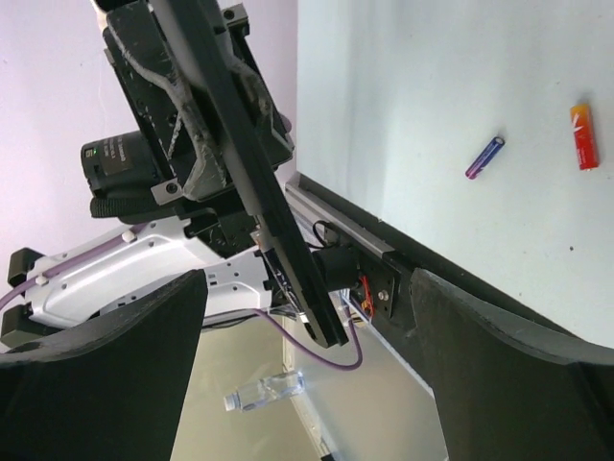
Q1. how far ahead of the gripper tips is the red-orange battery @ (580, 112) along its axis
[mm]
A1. The red-orange battery @ (580, 112) is 132 millimetres ahead.

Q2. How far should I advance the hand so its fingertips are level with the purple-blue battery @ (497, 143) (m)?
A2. Roughly 0.167 metres ahead of the tips.

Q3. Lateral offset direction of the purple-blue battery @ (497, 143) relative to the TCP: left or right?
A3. Looks like right.

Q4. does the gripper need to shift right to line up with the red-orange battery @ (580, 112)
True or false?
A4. true

